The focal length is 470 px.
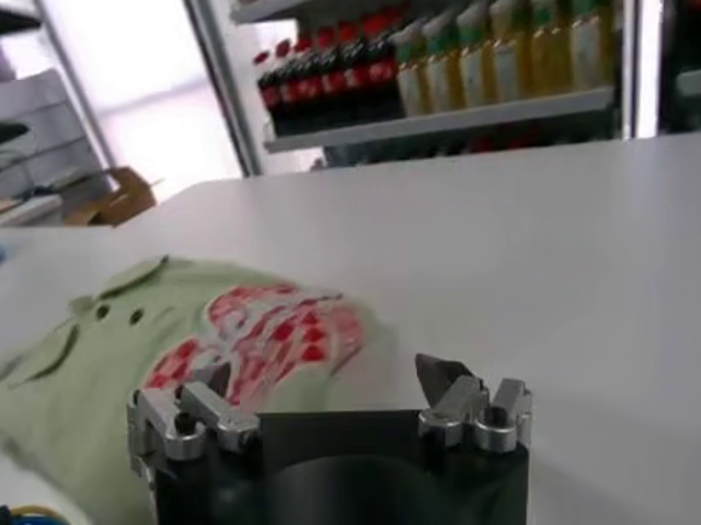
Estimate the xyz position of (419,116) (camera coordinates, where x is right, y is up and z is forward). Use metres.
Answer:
(0.160, 0.348, 1.145)

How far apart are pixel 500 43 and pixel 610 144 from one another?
58.7 cm

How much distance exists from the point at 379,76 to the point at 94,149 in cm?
250.2

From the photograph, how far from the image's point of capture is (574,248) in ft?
1.19

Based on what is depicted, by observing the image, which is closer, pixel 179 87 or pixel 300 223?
pixel 300 223

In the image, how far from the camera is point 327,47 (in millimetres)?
1209

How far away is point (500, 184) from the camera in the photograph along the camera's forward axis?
496 mm

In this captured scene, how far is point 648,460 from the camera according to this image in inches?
8.26

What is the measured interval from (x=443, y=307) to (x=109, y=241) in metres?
0.55

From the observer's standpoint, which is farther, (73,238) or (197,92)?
(197,92)

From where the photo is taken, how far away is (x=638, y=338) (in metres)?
0.27

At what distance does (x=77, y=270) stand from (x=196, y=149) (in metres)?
2.05

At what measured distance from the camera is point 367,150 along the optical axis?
4.893ft

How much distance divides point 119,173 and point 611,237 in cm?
294.5

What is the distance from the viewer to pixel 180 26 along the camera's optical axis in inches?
84.88

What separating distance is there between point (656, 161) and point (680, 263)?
173 millimetres

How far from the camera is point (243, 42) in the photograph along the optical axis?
2046mm

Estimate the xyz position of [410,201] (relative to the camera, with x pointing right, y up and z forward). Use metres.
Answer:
(0.063, 0.065, 0.516)

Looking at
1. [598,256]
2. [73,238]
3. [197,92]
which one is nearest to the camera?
[598,256]

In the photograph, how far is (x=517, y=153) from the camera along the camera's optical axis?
555mm

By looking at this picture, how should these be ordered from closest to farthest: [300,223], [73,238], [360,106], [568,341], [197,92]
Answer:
[568,341] → [300,223] → [73,238] → [360,106] → [197,92]

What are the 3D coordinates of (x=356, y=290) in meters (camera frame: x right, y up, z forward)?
(0.004, -0.023, 0.391)

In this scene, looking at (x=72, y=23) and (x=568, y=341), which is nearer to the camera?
(x=568, y=341)
